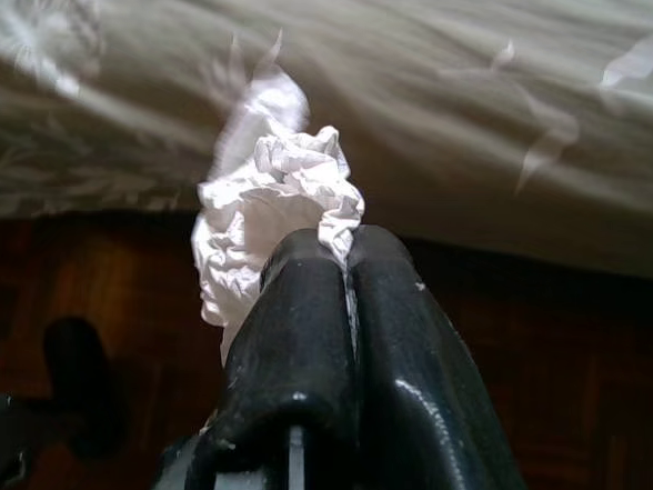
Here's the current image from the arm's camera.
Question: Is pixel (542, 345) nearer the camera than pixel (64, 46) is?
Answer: No

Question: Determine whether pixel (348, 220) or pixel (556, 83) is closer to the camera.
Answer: Pixel (348, 220)

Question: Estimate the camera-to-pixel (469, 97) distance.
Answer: 28.3 centimeters

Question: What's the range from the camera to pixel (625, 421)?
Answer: 87.5 centimeters

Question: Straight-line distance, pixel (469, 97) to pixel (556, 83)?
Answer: 5.7 centimeters

